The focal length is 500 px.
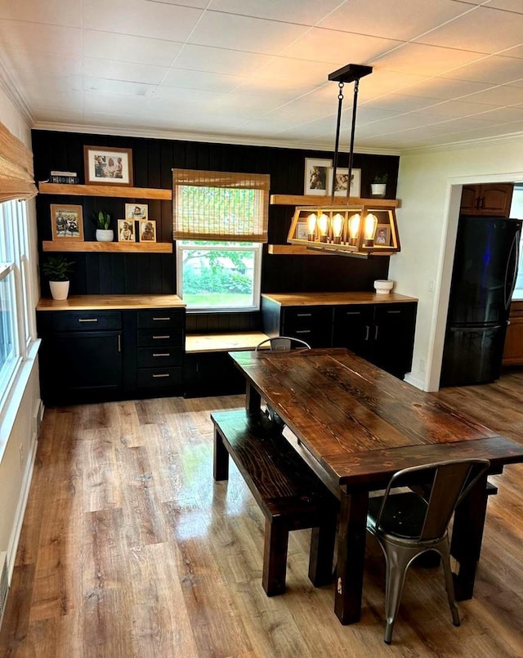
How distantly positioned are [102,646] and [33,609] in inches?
15.7

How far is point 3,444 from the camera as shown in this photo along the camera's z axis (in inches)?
90.1

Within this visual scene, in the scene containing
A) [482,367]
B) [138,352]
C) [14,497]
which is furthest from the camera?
[482,367]

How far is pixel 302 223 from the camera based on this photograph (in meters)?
5.16

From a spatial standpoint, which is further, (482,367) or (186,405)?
(482,367)

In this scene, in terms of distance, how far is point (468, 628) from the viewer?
217 centimetres

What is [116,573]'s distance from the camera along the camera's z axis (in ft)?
7.98

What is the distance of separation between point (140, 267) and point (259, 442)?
269 centimetres

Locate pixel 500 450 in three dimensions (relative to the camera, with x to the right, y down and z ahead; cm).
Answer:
(103, 52, 216)

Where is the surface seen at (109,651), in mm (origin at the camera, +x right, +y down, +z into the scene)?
(-599, 1272, 1989)

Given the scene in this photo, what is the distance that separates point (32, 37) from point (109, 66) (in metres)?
0.46

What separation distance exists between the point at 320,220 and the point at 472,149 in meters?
2.31

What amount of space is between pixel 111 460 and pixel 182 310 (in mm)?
1578

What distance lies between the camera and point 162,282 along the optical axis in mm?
5055

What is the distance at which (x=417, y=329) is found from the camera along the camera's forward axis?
212 inches

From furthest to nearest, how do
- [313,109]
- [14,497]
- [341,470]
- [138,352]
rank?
[138,352] → [313,109] → [14,497] → [341,470]

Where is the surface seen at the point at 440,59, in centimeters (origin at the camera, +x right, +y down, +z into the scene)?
(81, -122, 228)

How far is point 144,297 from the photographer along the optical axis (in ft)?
16.2

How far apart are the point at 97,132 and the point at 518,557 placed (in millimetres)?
4508

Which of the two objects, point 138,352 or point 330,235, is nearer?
point 330,235

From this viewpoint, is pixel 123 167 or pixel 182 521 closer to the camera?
pixel 182 521

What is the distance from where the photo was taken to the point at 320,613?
7.32 ft

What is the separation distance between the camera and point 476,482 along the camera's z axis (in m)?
2.12
